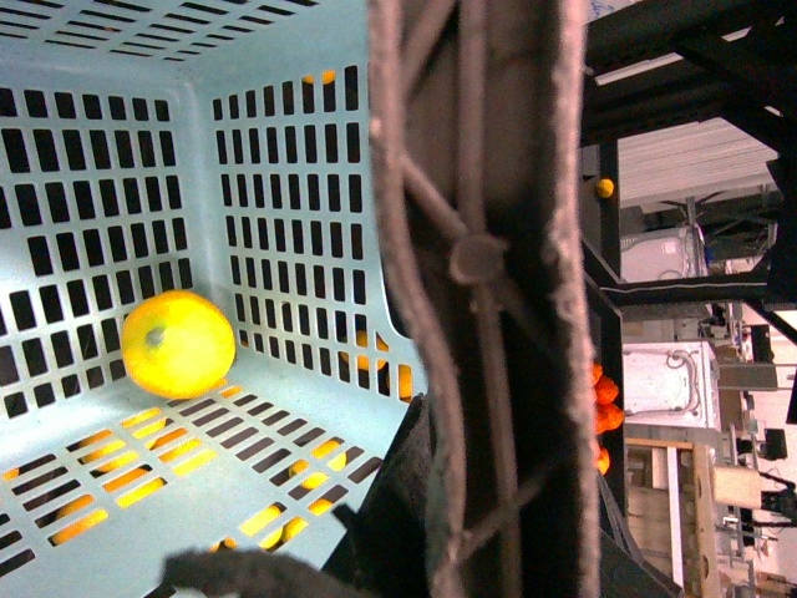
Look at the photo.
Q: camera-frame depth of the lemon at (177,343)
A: approx. 29.3 cm
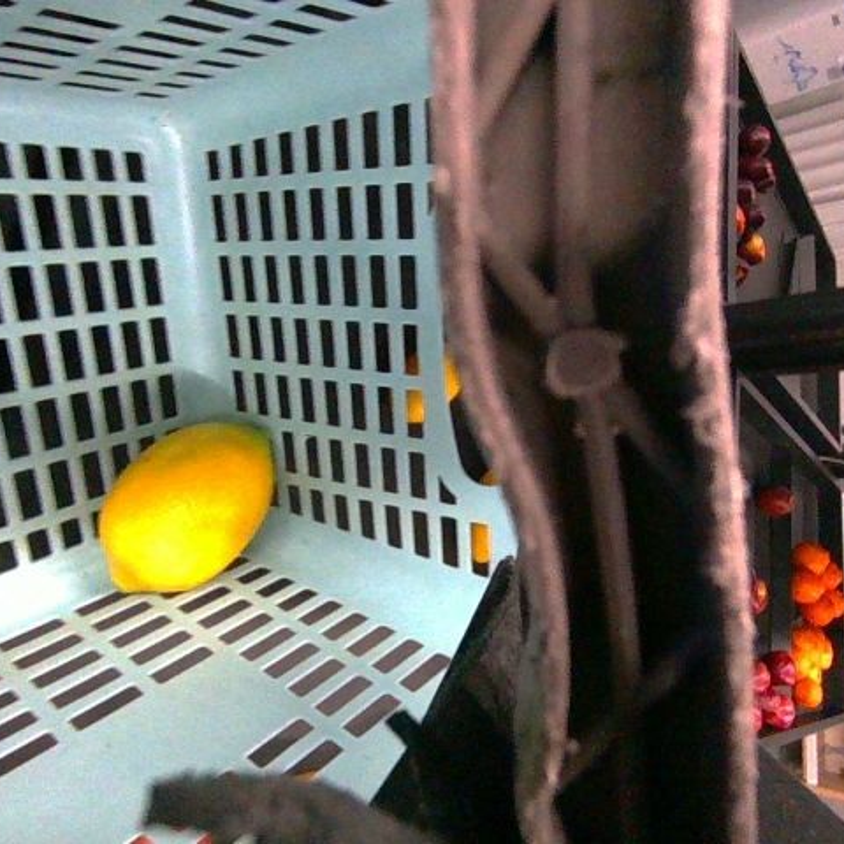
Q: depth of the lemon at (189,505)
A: approx. 29.4 cm
